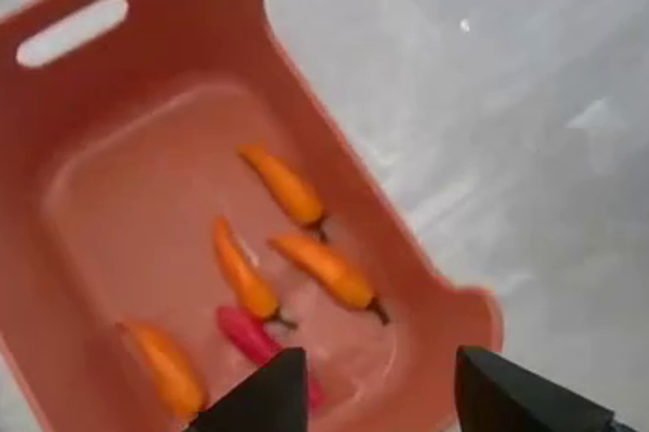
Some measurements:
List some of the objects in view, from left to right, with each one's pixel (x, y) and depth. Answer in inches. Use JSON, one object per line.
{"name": "orange chili pepper", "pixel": [178, 386], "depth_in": 10.1}
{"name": "red chili pepper", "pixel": [245, 330], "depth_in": 10.4}
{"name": "orange chili pepper", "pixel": [251, 290], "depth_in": 10.5}
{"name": "orange chili pepper", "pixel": [290, 190], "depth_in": 10.8}
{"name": "orange chili pepper", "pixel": [332, 269], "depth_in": 10.4}

